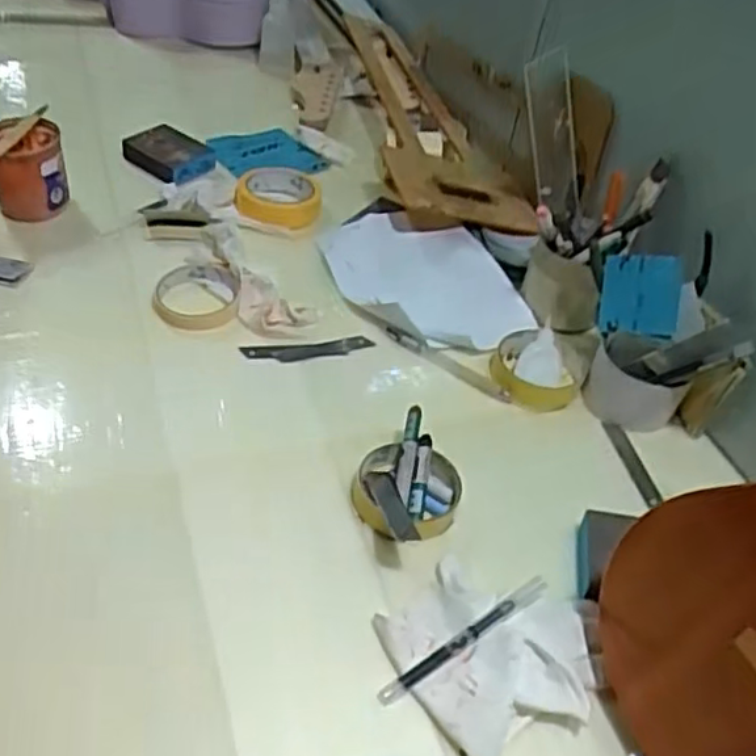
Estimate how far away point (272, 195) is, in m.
0.895
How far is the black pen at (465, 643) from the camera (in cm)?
52.3
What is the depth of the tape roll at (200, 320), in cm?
78.1
